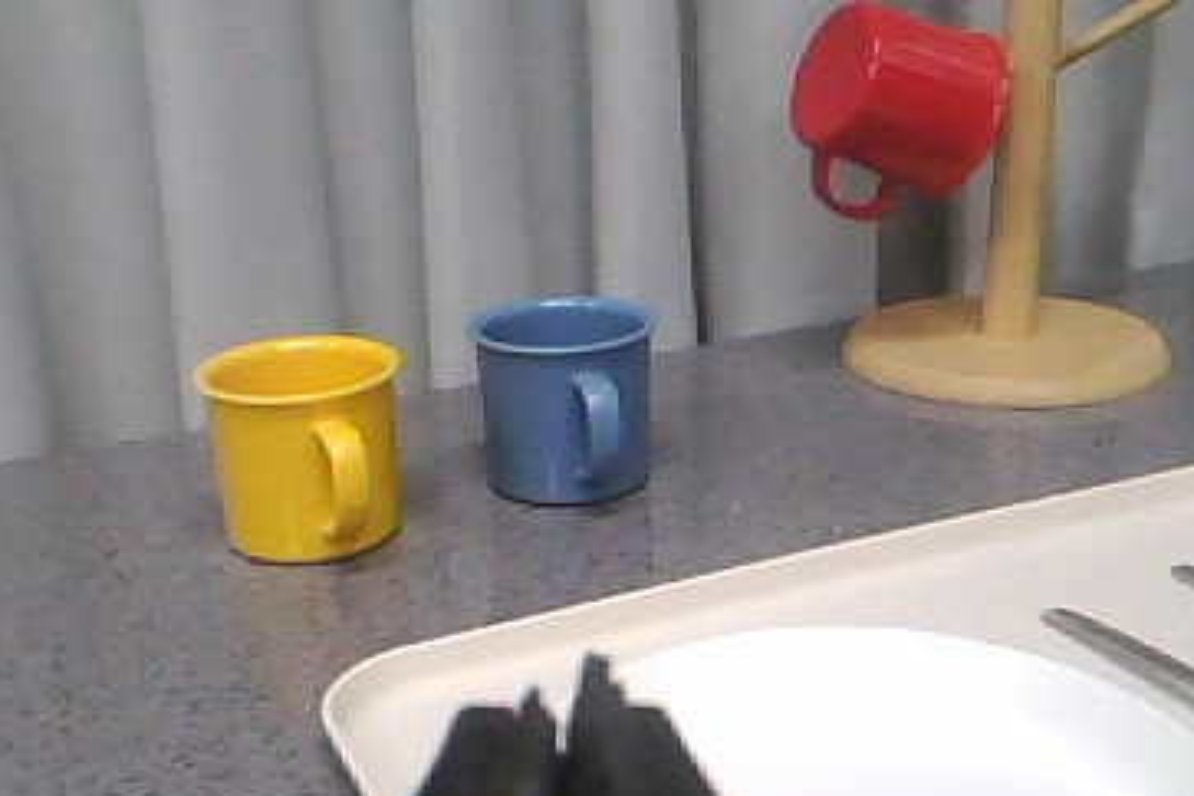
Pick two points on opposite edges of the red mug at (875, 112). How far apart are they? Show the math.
Real size: about 9.1 cm
Opposite edges: (795, 89), (991, 147)
Size in pixels = sqrt((991 - 795)^2 + (147 - 89)^2) = 204 px
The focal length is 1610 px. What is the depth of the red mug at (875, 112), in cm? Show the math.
Distance = focal length * real size / size in pixels = 1610 * 9.1 / 204 = 71.8 cm
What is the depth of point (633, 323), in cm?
65.9
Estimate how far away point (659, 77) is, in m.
0.787
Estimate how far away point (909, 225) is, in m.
0.890
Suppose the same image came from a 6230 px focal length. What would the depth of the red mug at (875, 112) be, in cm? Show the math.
Distance = focal length * real size / size in pixels = 6230 * 9.1 / 204 = 277.9 cm
